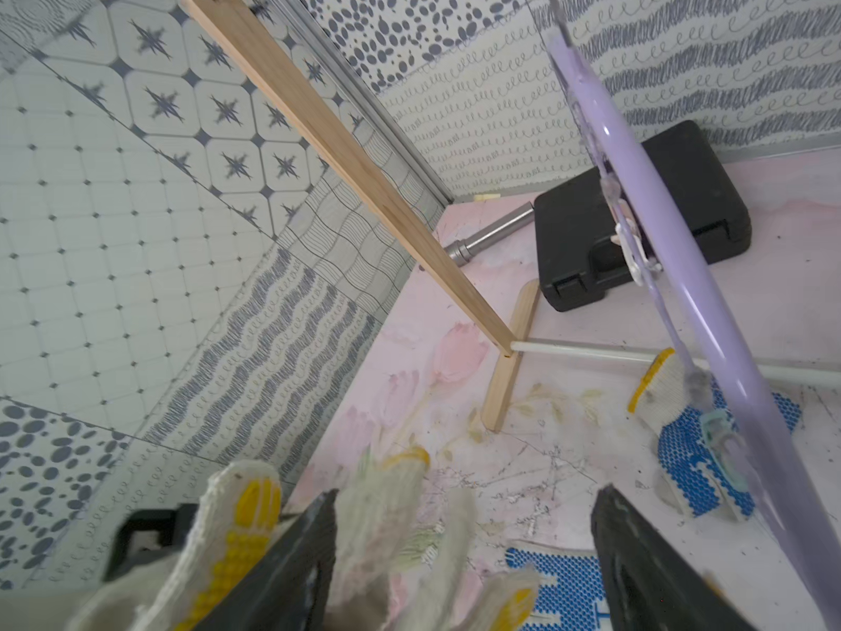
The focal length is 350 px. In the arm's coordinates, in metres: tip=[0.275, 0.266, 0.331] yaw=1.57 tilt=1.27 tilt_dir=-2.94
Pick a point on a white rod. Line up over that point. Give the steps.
White rod: pixel (579, 352)
Going straight down, the gripper lands at: (678, 613)
Error right in the picture ≈ -0.021 m
Error up in the picture ≈ 0.242 m
Picture right, in the arm's axes = (cos(yaw), sin(yaw)) = (cos(1.57), sin(1.57)) = (0.001, 1.000)
Picture up, in the arm's axes = (-sin(yaw), cos(yaw)) = (-1.000, 0.001)
Move = error right × picture right + error up × picture up = -0.021 × (0.001, 1.000) + 0.242 × (-1.000, 0.001) = (-0.242, -0.021) m
Target = tip + move = (0.275, 0.266) + (-0.242, -0.021) = (0.033, 0.245) m
Length of the move = √((-0.242)² + (-0.021)²) = 0.243 m
Lined up to begin with (within 0.02 m)? 0.243 ≥ 0.02, so no
